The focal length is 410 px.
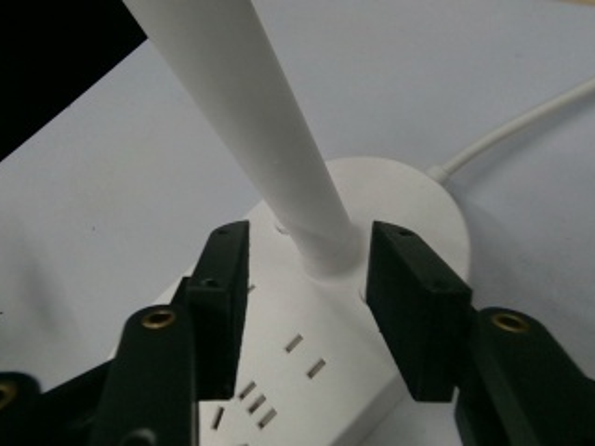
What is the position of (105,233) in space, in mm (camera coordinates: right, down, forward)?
(-133, 7, 270)

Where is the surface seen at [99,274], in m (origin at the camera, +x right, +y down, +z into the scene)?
(-0.128, 0.033, 0.251)

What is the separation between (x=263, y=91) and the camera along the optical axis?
90mm

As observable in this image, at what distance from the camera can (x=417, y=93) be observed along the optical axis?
0.787ft

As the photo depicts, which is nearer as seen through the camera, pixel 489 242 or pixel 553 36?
pixel 489 242

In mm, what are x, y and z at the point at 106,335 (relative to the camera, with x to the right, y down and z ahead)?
(-109, 64, 223)

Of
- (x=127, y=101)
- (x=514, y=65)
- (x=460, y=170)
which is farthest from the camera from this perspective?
(x=127, y=101)

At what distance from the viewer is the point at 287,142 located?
4.08 inches

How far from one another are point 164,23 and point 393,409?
0.152 metres

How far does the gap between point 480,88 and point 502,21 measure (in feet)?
0.177

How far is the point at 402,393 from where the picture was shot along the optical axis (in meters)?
0.153

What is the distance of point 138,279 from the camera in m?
0.237

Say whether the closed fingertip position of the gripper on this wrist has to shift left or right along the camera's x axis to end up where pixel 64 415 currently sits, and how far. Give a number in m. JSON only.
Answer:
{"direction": "left", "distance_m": 0.035}

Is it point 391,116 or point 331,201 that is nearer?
point 331,201

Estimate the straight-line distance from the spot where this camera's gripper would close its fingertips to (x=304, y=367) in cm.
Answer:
5.7

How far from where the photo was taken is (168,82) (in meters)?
0.346

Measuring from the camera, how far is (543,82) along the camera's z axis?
0.214 metres

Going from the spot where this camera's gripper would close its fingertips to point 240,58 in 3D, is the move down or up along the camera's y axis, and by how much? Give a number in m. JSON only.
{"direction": "up", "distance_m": 0.040}

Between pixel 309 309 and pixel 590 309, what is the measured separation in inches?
4.06

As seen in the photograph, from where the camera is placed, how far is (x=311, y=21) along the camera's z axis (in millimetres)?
316

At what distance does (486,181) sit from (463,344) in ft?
0.467

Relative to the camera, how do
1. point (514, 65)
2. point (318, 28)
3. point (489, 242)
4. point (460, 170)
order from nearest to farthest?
point (489, 242) < point (460, 170) < point (514, 65) < point (318, 28)

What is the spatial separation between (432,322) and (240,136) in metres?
0.059

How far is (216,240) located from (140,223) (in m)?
0.189

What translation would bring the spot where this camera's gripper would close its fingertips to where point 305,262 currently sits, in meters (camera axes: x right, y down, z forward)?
(0.002, 0.009, 0.046)

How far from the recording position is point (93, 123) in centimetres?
35.4

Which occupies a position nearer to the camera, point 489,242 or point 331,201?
point 331,201
